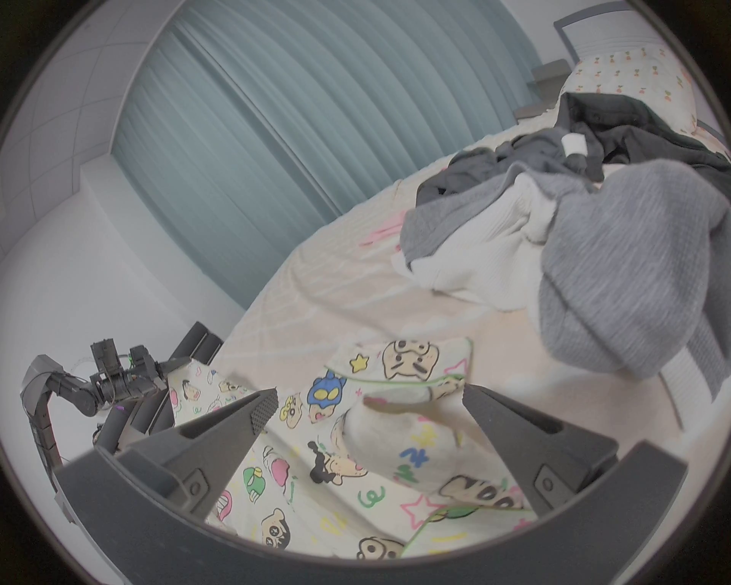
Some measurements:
the point at (280, 341) depth estimate	36.4 cm.
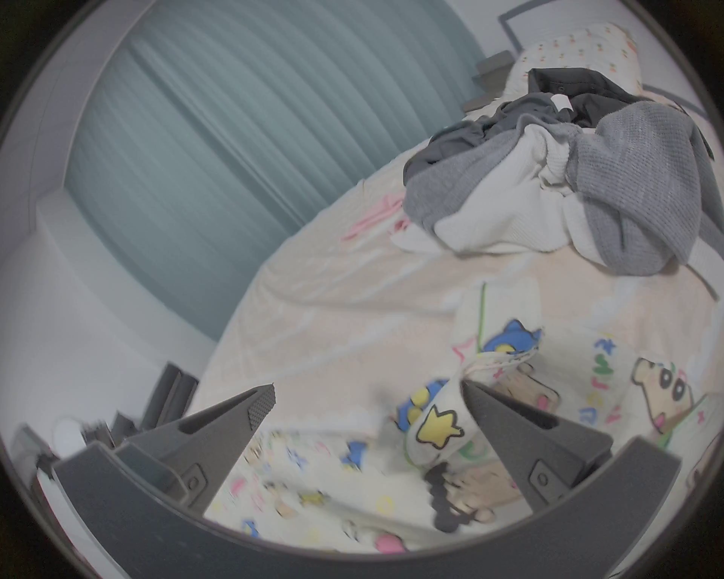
the point at (521, 271) depth estimate	12.9 cm.
